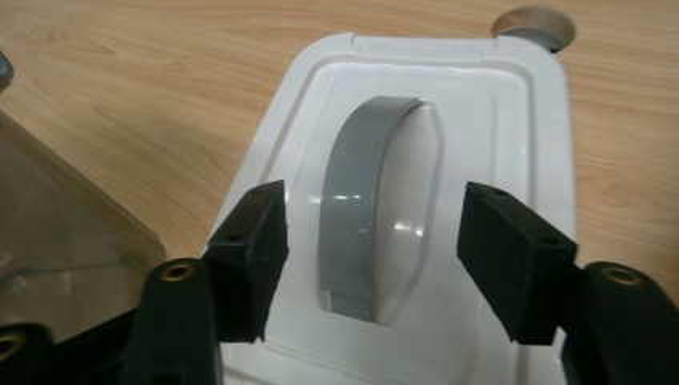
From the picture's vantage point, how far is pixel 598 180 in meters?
0.17

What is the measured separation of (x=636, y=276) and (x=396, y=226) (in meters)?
0.11

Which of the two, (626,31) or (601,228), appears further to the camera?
(626,31)

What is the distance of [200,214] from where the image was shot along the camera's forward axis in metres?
0.20

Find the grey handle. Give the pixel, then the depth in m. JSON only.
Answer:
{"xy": [359, 199], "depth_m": 0.139}

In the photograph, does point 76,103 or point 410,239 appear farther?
point 76,103

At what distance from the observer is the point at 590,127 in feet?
0.61

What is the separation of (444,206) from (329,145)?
0.08 m

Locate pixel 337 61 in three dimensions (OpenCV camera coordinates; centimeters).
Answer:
(-0.1, -8.8, 23.5)

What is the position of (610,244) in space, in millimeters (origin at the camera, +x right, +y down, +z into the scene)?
(123, 24, 156)

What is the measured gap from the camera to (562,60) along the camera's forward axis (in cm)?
21.0

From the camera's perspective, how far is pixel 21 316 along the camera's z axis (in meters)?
0.19

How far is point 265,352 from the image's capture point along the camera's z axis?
6.04 inches

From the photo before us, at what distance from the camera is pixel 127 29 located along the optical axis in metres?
0.32

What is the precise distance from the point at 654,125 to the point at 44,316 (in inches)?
13.42

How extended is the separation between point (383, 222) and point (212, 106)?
0.15 m

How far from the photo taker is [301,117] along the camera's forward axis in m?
0.22

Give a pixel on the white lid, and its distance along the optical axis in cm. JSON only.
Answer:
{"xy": [527, 127], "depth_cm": 18.2}

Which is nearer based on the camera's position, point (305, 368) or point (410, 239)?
point (305, 368)
